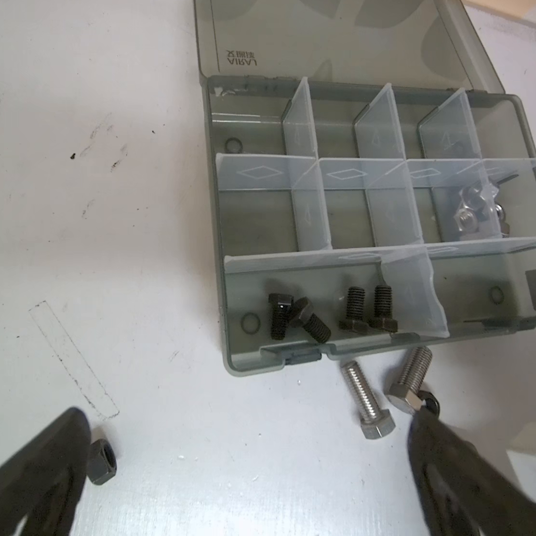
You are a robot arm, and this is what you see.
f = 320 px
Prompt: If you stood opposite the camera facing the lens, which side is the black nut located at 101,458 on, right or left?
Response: Right.

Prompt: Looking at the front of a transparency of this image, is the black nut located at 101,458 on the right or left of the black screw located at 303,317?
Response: Left.

